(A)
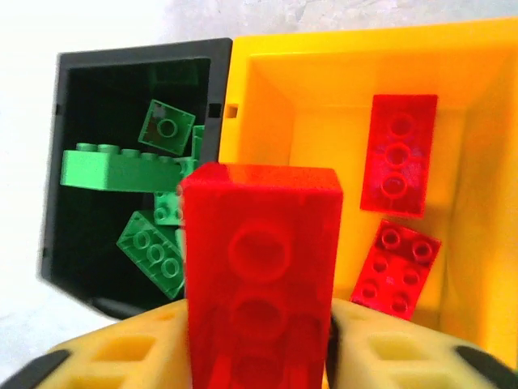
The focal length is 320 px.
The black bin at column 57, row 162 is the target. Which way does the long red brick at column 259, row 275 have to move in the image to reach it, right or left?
left
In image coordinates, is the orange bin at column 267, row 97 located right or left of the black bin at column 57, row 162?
right
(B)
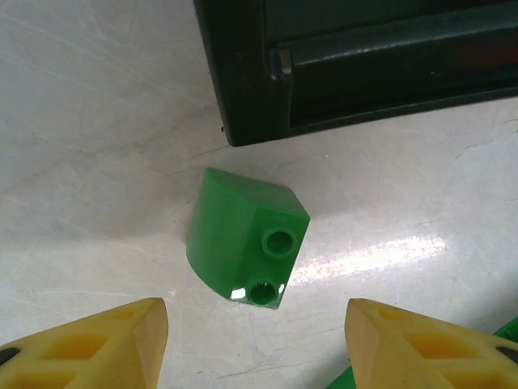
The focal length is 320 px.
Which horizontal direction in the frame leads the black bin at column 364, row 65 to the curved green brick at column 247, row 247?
left
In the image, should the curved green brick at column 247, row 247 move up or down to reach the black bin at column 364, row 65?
up
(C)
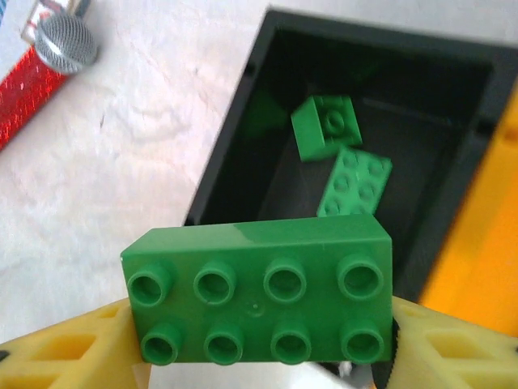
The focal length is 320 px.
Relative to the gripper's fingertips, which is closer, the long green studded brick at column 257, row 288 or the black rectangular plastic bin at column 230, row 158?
the long green studded brick
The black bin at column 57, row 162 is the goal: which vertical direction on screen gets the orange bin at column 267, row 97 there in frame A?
down
